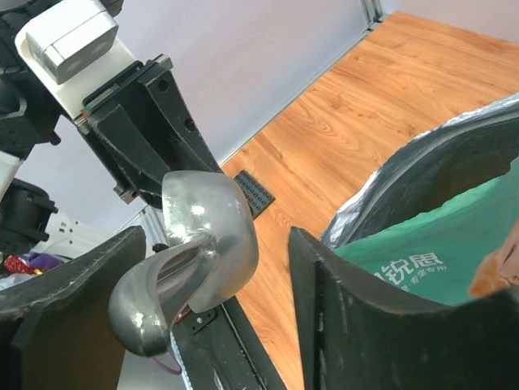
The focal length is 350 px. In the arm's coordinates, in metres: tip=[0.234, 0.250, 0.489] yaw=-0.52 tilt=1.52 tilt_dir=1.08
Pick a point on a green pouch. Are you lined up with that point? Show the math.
Green pouch: at (491, 243)
Going straight down, the gripper lands at: (242, 259)
Offset right in the picture ≈ 0.122 m
Offset up in the picture ≈ 0.039 m
Picture right, in the arm's axes = (cos(yaw), sin(yaw)) = (cos(-0.52), sin(-0.52)) = (0.868, -0.497)
Picture up, in the arm's axes = (-sin(yaw), cos(yaw)) = (0.497, 0.868)
Move = offset right * picture right + offset up * picture up = 0.122 * (0.868, -0.497) + 0.039 * (0.497, 0.868) = (0.125, -0.027) m
Target = tip + move = (0.234, 0.250) + (0.125, -0.027) = (0.359, 0.223) m
Distance to move = sqrt(0.125^2 + (-0.027)^2) = 0.128 m
Lined up (within 0.02 m)? 0.128 >= 0.02, so no
